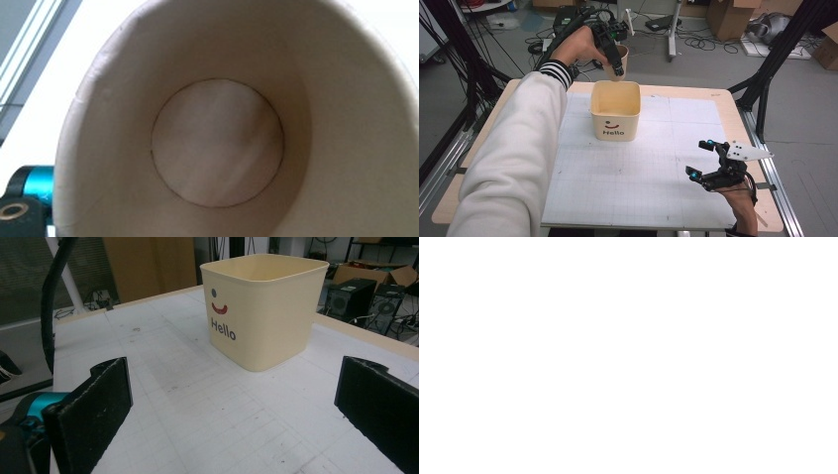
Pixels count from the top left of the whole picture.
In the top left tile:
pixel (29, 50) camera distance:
1049 millimetres.
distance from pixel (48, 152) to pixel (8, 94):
837 millimetres.
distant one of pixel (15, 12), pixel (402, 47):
Pixel (15, 12).
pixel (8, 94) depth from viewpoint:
1045 millimetres.
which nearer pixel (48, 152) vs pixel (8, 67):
Pixel (48, 152).
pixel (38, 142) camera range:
385 millimetres.
